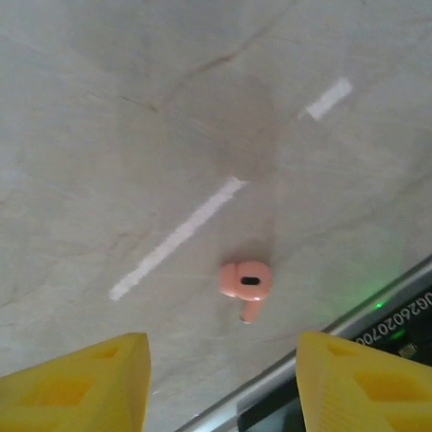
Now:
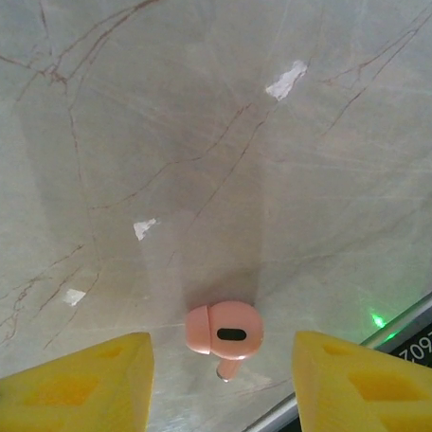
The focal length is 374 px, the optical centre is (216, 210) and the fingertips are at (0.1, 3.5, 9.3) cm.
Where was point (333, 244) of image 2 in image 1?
[327, 225]
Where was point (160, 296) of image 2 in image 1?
[202, 255]
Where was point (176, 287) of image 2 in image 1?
[214, 249]
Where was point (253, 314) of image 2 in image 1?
[267, 269]
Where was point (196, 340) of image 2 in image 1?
[226, 286]
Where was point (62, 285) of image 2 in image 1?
[138, 240]
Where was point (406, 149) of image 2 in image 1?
[379, 158]
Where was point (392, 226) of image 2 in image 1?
[372, 215]
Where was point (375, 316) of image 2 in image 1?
[364, 287]
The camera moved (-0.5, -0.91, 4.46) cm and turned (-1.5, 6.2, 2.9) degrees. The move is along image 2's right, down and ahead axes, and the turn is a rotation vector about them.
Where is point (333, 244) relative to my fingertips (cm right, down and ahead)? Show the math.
Match in image 1: (327, 225)
Lens distortion: small
Corrected for the turn = (327, 225) rotated by (1.5, -6.2, -2.9) degrees = (284, 210)
Shift in x = 284 - 333 = -49 px
Pixels from centre = 284 - 216 = 68 px
Depth = (focal length * move right - pixels from centre * move ahead) / shift = (374 * (-0.5) - 68 * 4.46) / (-49) = (-187 - 303.28) / (-49) = -490.28 / (-49) = 10.0 cm
Right of the camera = (x - centre x) * depth / focal length = (333 - 216) * 10.0 / 374 = 3.1 cm
Down from the camera = (y - centre y) * depth / focal length = (244 - 210) * 10.0 / 374 = 0.9 cm
Offset = (right, down, depth) - fingertips = (3.1, 0.9, 10.0) - (0.1, 3.5, 9.3) = (3.0, -2.6, 0.7) cm
Would the fingertips close on that exact spot? no
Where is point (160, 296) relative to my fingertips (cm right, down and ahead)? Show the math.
Match in image 1: (202, 255)
Lens distortion: small
Corrected for the turn = (202, 255) rotated by (1.5, -6.2, -2.9) degrees = (163, 247)
Shift in y = 247 - 296 = -49 px
Pixels from centre = 247 - 210 = 37 px
Depth = (focal length * move down - pixels from centre * move ahead) / shift = (374 * (-0.91) - 37 * 4.46) / (-49) = (-340.34 - 165.02) / (-49) = -505.36 / (-49) = 10.3 cm
Right of the camera = (x - centre x) * depth / focal length = (160 - 216) * 10.3 / 374 = -1.5 cm
Down from the camera = (y - centre y) * depth / focal length = (296 - 210) * 10.3 / 374 = 2.4 cm
Offset = (right, down, depth) - fingertips = (-1.5, 2.4, 10.3) - (0.1, 3.5, 9.3) = (-1.6, -1.1, 1.0) cm
Would the fingertips close on that exact spot? maybe
